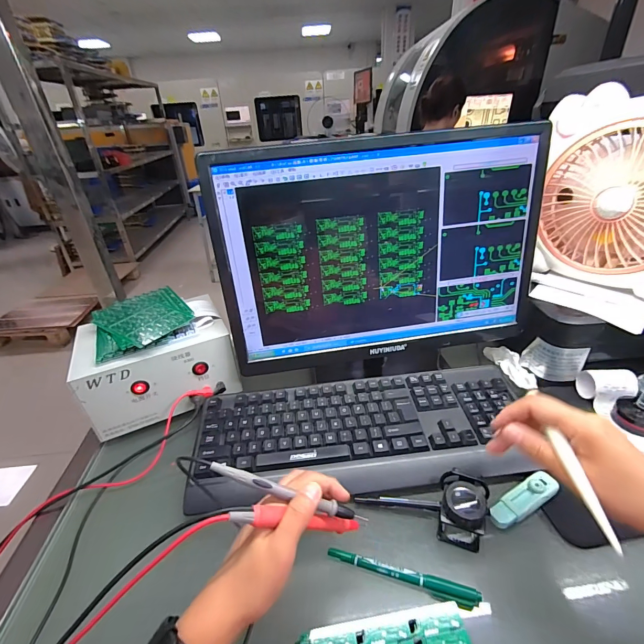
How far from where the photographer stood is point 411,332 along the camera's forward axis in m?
0.514

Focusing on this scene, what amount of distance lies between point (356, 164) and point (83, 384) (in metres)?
0.432

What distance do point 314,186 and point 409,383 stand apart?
2.078ft

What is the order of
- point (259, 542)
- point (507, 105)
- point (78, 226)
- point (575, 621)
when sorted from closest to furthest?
point (259, 542) → point (575, 621) → point (78, 226) → point (507, 105)

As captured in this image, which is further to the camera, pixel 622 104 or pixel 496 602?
pixel 622 104

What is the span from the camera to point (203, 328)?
501 millimetres

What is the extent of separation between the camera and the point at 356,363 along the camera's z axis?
59.7 cm

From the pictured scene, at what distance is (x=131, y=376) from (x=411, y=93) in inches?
107.43

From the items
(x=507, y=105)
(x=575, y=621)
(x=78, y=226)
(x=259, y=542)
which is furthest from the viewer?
(x=507, y=105)

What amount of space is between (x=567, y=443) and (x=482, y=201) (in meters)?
0.314

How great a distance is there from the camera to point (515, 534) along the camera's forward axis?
353mm

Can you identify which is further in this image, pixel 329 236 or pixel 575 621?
pixel 329 236

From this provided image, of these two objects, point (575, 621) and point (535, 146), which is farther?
point (535, 146)

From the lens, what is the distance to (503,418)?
1.019 ft

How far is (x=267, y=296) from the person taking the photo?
45.9 centimetres

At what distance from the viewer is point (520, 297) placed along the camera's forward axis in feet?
1.667

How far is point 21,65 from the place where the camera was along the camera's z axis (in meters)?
0.414

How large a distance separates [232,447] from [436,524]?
249 millimetres

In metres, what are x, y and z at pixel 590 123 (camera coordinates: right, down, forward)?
(0.357, -0.264, 0.454)

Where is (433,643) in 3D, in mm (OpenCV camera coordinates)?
(87, 249, 264)

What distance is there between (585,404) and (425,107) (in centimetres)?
158.7

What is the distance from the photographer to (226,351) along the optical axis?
0.504 m

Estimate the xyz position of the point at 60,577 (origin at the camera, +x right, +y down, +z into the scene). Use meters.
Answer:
(-0.260, 0.254, 0.338)
